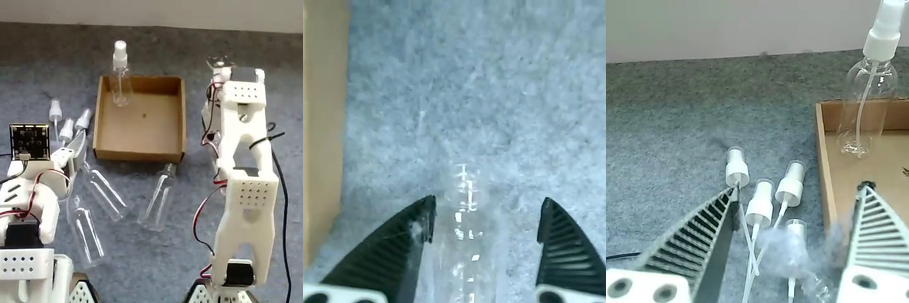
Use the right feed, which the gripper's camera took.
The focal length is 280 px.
| camera depth of the pale wall near (672, 26) | 16.1 in |
| farther item, point (723, 289) vs point (890, 109) | Point (890, 109) |
| the loose spray tops near (761, 206) depth | 9.5 in |
| point (793, 276) distance from lens | 8.3 in |
| d(the loose spray tops near (761, 206), the pale wall near (672, 26)) | 12.2 in |
| depth of point (647, 147) | 12.8 in |
